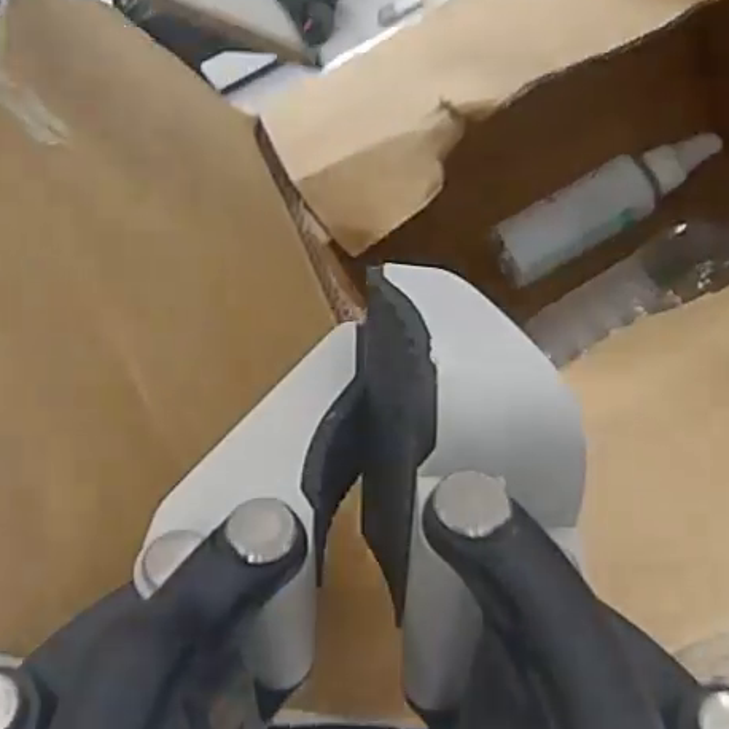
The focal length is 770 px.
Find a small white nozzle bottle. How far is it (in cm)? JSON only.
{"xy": [604, 201], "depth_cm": 40.7}
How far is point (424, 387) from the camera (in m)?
0.100
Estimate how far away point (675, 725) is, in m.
0.069
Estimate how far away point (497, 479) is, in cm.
8.7
